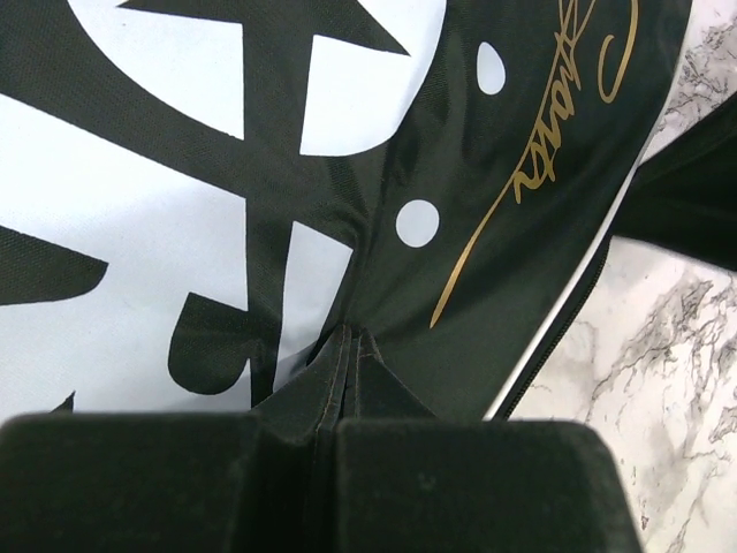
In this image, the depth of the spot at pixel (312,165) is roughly 14cm.
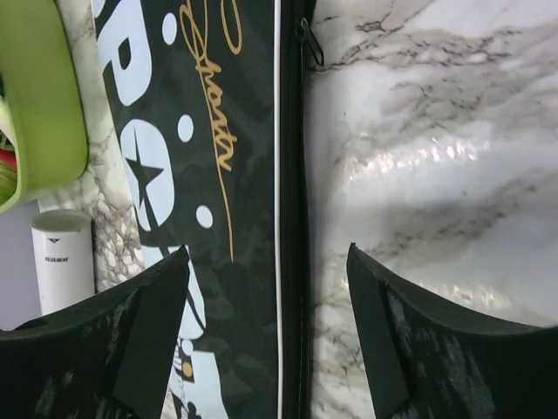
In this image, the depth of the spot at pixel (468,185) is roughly 15cm.
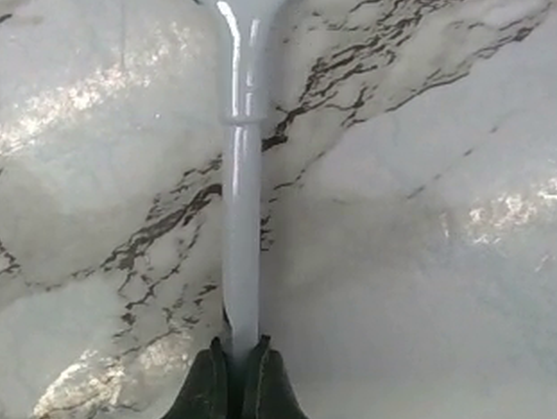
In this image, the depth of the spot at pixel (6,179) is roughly 14cm.
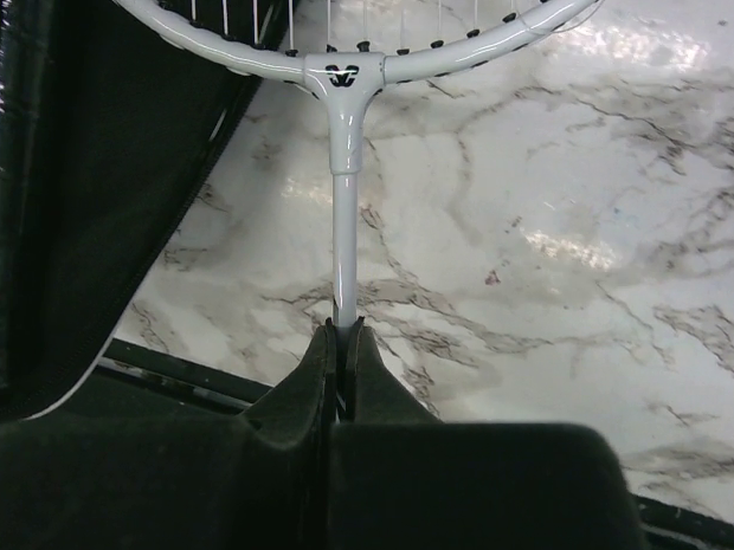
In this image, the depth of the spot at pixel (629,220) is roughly 21cm.
